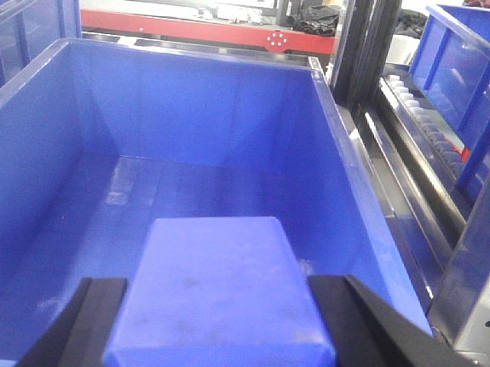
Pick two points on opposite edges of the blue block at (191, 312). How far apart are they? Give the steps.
Real size ≈ 3.8 cm
Edge pixels: (119, 312), (317, 312)
Apparent size = 317 − 119 = 198 px
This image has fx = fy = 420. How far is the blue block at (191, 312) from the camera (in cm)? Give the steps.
Distance = focal length × real size ÷ apparent size = 420 × 3.8 ÷ 198 = 8.1 cm
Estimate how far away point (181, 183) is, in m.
0.61
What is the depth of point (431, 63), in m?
0.92
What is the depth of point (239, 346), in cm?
7.2
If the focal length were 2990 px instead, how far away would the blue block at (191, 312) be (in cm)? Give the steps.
Distance = focal length × real size ÷ apparent size = 2990 × 3.8 ÷ 198 = 57.4 cm
